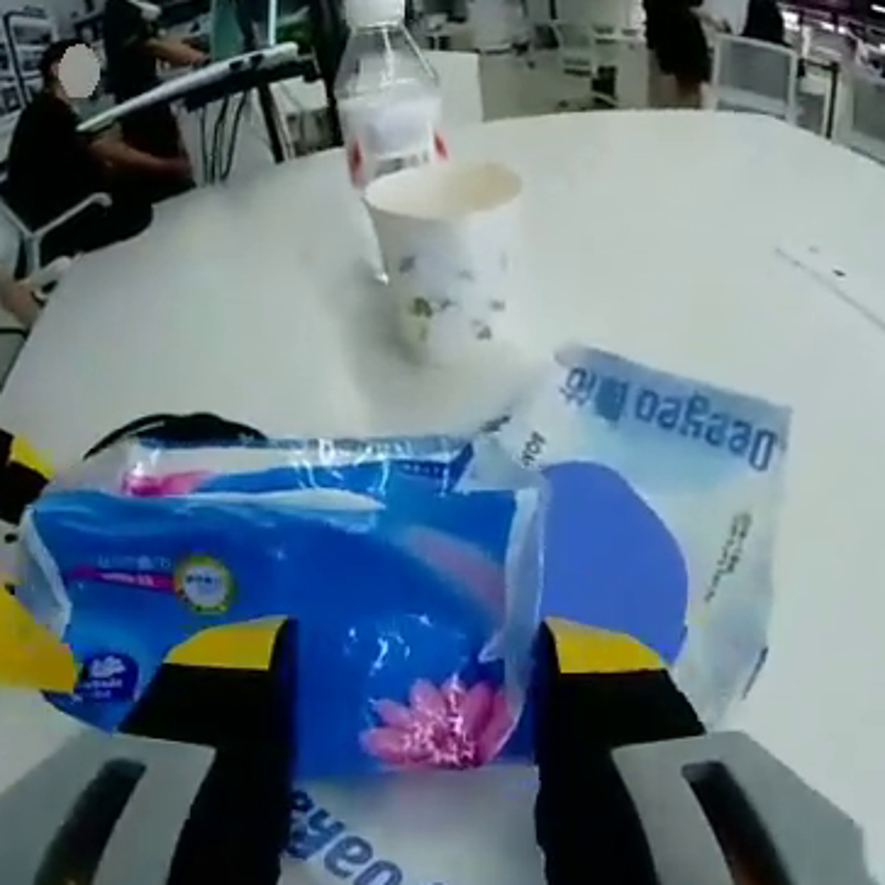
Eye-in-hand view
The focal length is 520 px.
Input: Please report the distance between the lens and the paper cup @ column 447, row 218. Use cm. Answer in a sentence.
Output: The paper cup @ column 447, row 218 lies at roughly 18.5 centimetres from the camera.
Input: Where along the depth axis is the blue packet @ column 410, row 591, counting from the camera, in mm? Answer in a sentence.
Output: Relative to the camera, the blue packet @ column 410, row 591 sits at a depth of 118 millimetres.
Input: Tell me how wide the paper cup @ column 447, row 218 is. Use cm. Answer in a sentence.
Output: A gripper closing on the paper cup @ column 447, row 218 needs an opening of about 5.5 centimetres.
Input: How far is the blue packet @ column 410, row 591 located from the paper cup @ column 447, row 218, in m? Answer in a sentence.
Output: The blue packet @ column 410, row 591 and the paper cup @ column 447, row 218 sit about 0.133 metres from each other.
